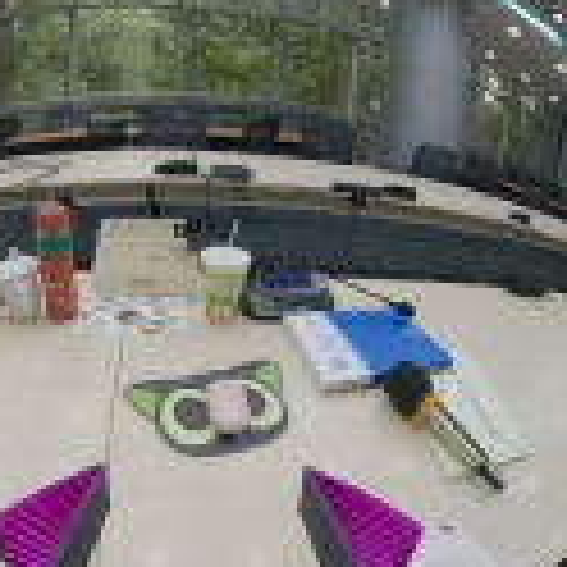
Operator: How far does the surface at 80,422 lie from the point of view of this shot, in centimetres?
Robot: 47.7
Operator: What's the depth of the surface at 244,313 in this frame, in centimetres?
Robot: 80.4
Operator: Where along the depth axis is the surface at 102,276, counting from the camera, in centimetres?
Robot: 75.7
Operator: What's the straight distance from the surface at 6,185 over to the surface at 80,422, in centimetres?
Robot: 163.2
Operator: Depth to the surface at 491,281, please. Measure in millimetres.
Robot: 2890
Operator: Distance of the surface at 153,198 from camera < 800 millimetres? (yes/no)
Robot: No
